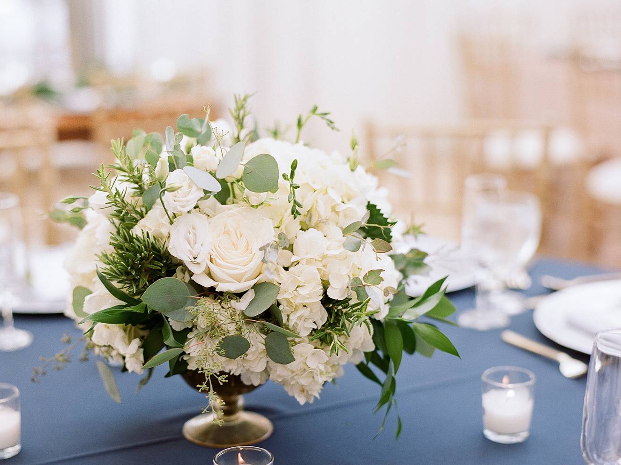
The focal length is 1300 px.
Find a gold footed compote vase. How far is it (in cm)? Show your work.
Position in the image: (231, 417)
Opposite edges: (184, 379), (269, 435)
Apparent size = √((269 − 184)² + (435 − 379)²) = 102 px
Actual size ≈ 9.8 cm
Depth = focal length × actual size ÷ apparent size = 1300 × 9.8 ÷ 102 = 124.9 cm
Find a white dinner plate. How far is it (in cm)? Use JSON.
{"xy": [38, 287], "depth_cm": 161.0}
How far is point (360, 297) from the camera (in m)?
1.114
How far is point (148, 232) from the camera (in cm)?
113.5
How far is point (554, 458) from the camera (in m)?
1.189
